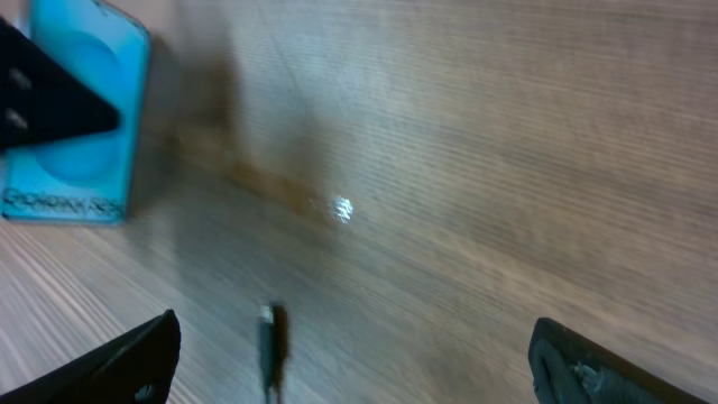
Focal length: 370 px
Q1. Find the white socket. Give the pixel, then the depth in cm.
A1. I can't find the white socket in this picture.

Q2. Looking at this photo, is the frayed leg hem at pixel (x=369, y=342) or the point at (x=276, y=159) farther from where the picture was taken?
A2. I don't see any frayed leg hem in this image.

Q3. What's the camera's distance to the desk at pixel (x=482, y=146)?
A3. Somewhere near 15.4cm.

